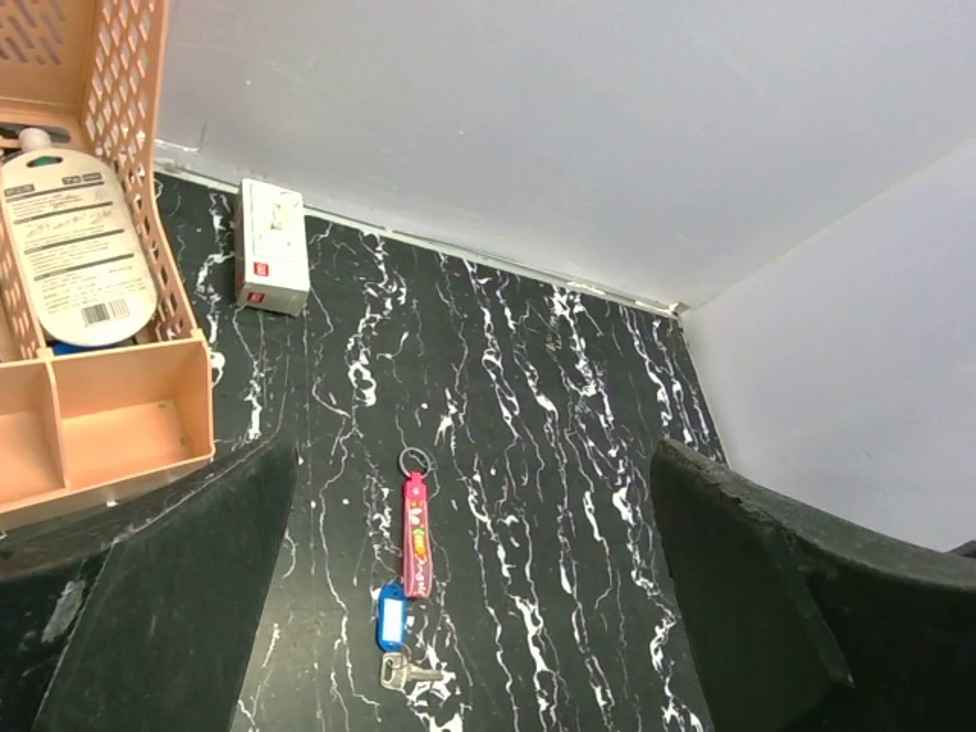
Based on this photo, does the orange divided organizer at pixel 99,426 appear right of the end effector? Return a boolean.
Answer:
False
Versus the orange divided organizer at pixel 99,426, is the small white box at pixel 269,247 further right or further left in the image?
Answer:
Right.
Direction in the image for moving the orange divided organizer at pixel 99,426 to the small white box at pixel 269,247? Answer up or down.
Answer:
Up.
